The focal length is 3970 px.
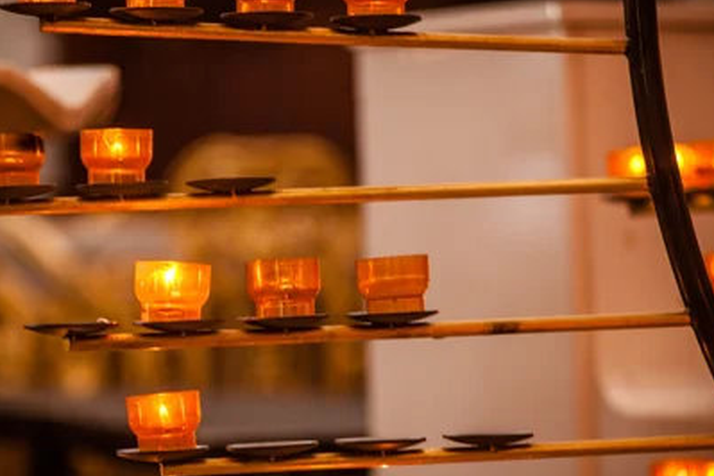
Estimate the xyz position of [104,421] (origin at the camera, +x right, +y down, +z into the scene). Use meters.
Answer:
(-0.58, 0.42, 9.04)

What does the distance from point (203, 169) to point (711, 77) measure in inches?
164

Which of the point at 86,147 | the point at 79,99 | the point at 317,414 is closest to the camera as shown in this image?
the point at 86,147

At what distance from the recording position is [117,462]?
904 cm

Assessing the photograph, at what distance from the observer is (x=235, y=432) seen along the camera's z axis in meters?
8.27

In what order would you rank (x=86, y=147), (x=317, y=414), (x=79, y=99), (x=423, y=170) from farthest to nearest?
(x=317, y=414) → (x=423, y=170) → (x=79, y=99) → (x=86, y=147)

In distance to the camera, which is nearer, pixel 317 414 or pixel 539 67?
pixel 539 67

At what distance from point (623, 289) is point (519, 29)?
18.1 inches

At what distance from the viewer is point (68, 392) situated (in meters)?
10.2

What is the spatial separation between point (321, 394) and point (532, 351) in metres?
3.63

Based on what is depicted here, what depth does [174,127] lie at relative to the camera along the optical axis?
38.1ft

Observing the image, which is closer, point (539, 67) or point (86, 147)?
point (86, 147)

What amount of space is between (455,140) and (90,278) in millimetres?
3724

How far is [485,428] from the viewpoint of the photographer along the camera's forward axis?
6.48m

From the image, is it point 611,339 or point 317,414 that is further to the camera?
point 317,414

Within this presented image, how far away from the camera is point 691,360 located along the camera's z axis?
6431 millimetres

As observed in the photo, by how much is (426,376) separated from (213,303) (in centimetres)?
364

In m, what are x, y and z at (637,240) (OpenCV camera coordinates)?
(0.45, 0.00, 6.39)

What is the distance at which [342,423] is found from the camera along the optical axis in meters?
8.63

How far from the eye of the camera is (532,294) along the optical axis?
6368mm

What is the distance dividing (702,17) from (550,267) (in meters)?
0.51

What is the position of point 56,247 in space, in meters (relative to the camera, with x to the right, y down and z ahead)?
(-0.79, 0.03, 10.45)

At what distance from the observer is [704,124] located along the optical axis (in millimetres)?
6582
